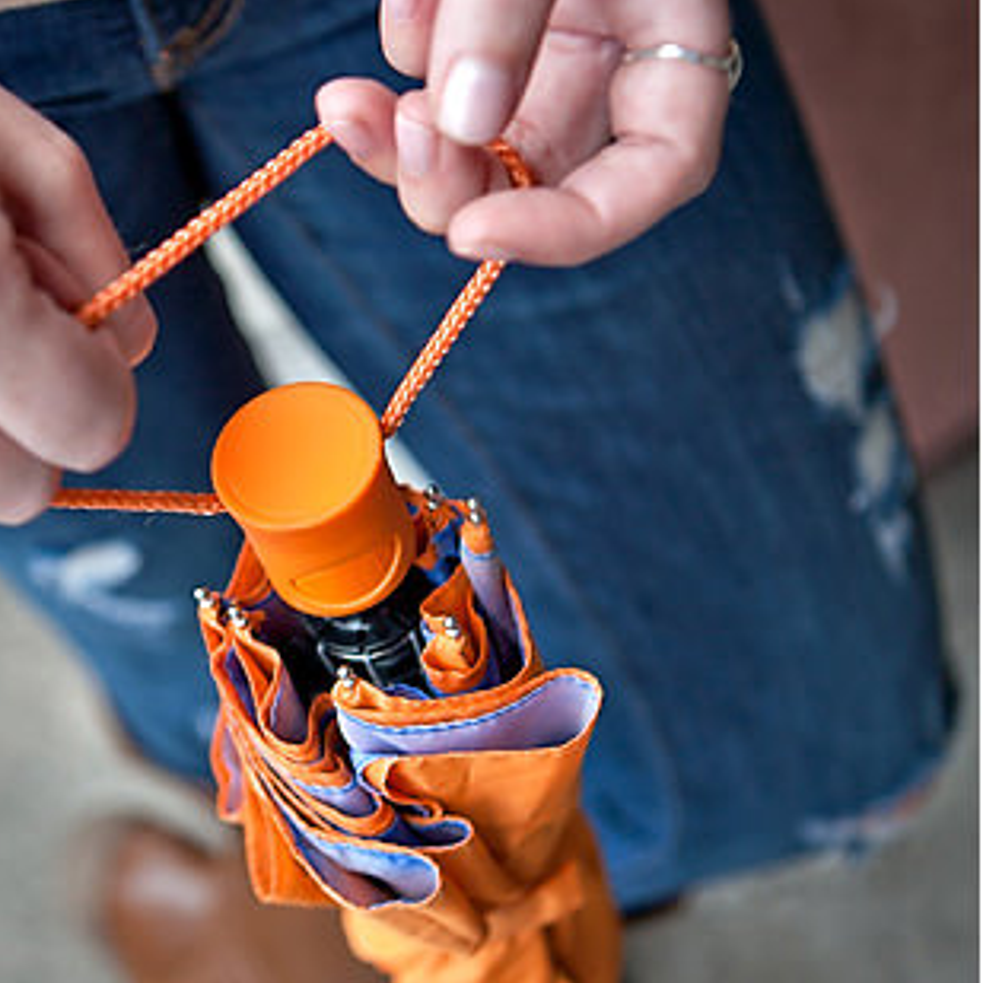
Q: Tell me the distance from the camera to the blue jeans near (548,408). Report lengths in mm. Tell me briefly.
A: 744 millimetres from the camera.
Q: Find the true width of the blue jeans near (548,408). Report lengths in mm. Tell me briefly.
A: My estimate is 415 millimetres.
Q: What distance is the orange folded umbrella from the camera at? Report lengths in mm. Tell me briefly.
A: The depth is 541 millimetres.
